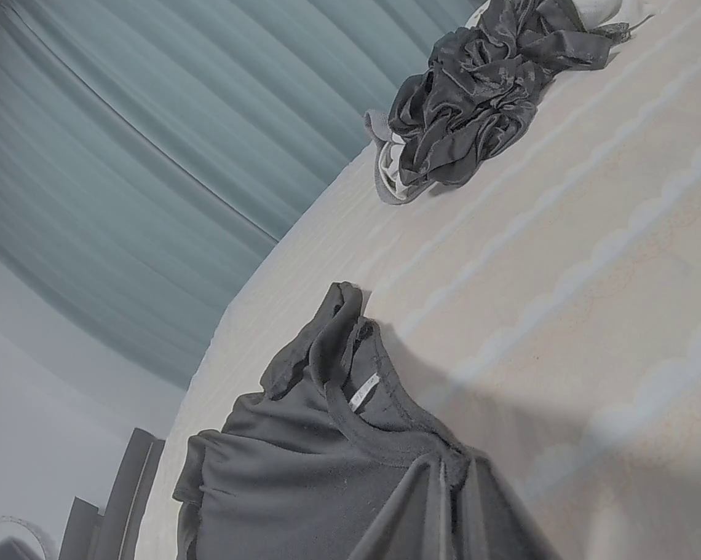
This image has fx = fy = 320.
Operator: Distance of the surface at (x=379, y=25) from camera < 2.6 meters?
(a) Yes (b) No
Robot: (a) Yes
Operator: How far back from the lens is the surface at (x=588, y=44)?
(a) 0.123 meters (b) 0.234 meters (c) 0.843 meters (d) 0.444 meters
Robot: (b) 0.234 meters
